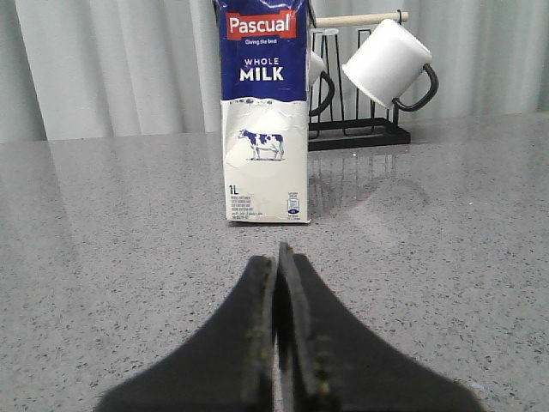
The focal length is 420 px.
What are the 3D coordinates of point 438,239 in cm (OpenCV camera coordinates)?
(13.1, 4.2, 33.9)

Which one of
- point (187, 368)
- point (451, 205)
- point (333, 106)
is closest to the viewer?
point (187, 368)

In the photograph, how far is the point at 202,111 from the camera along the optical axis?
30.90 inches

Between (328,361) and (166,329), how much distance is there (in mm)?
212

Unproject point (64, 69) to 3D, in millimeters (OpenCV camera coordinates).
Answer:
(-369, -205, 743)

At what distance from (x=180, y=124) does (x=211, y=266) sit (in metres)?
0.520

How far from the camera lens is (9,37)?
73.0 cm

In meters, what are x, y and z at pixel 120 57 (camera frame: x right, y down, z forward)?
(-0.272, -0.226, 0.744)

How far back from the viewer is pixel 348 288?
28.3 cm

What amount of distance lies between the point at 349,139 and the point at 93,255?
1.274 feet

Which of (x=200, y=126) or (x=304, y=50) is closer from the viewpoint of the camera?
(x=304, y=50)

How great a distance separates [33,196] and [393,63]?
0.472m

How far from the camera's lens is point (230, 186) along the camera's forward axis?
14.54 inches

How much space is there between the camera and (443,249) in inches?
12.80

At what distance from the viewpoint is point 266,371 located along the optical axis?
0.067m

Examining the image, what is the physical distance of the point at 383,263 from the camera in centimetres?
31.2

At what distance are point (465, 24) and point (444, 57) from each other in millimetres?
62

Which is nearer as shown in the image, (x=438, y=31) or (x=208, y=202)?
(x=208, y=202)

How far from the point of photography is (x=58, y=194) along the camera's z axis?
504 millimetres

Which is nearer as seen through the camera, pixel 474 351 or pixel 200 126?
pixel 474 351

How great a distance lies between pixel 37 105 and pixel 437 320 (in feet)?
2.582

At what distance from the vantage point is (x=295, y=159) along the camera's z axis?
0.355m

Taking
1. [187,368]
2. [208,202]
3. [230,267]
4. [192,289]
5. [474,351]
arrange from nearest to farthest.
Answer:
[187,368]
[474,351]
[192,289]
[230,267]
[208,202]
